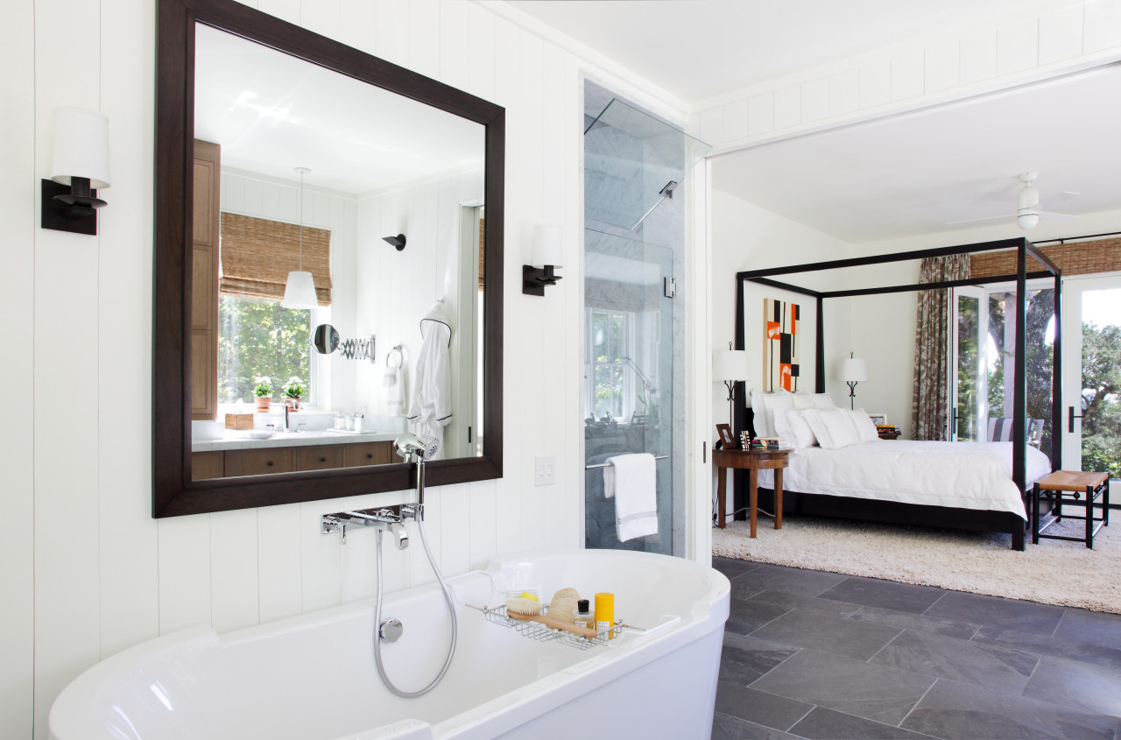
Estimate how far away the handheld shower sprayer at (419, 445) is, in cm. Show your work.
Edge pixels: (393, 446), (440, 445)
Actual span across the view ≈ 14.8 cm
Apparent span = √((440 - 393)² + (446 - 445)²) = 47 px
Focal length ≈ 710 px
Depth = focal length × actual span / apparent span = 710 × 14.8 / 47 = 223.6 cm
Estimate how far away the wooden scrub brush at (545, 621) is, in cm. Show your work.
Edge pixels: (506, 612), (595, 634)
Actual span across the view ≈ 26.4 cm
Apparent span = √((595 - 506)² + (634 - 612)²) = 92 px
Depth = focal length × actual span / apparent span = 710 × 26.4 / 92 = 203.7 cm
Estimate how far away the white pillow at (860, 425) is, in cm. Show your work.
Edge pixels: (840, 409), (878, 438)
Actual span across the view ≈ 43.7 cm
Apparent span = √((878 - 840)² + (438 - 409)²) = 48 px
Depth = focal length × actual span / apparent span = 710 × 43.7 / 48 = 646.4 cm
